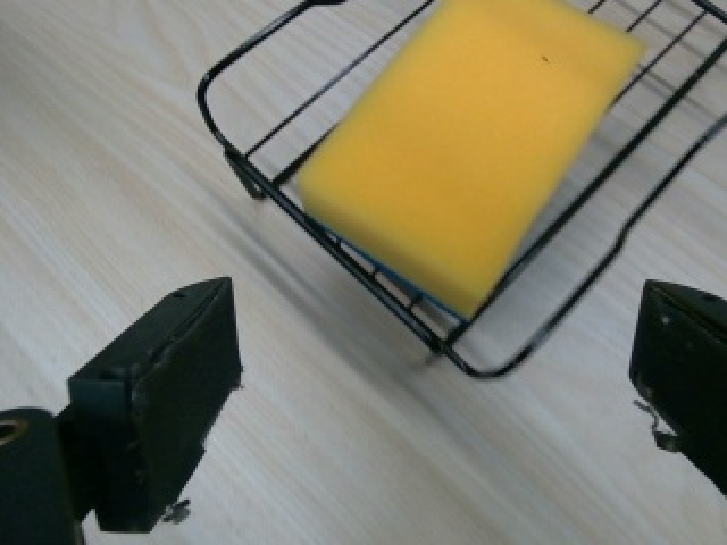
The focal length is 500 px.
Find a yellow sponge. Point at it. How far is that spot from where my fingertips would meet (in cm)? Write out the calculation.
Where the fingertips would meet: pixel (429, 300), depth ≈ 11.2 cm
Yellow sponge: pixel (428, 178), depth ≈ 15.1 cm
Forward = object depth - fingertip depth = 15.1 - 11.2 = 3.9 cm
Right of the fingertips ≈ 0.3 cm
Down from the fingertips ≈ -3.5 cm
Distance = sqrt(forward^2 + right^2 + down^2) = sqrt(3.9^2 + 0.3^2 + (-3.5)^2) = 5.2 cm
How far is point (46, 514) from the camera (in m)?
0.049
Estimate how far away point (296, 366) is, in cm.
20.0
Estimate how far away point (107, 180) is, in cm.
22.8
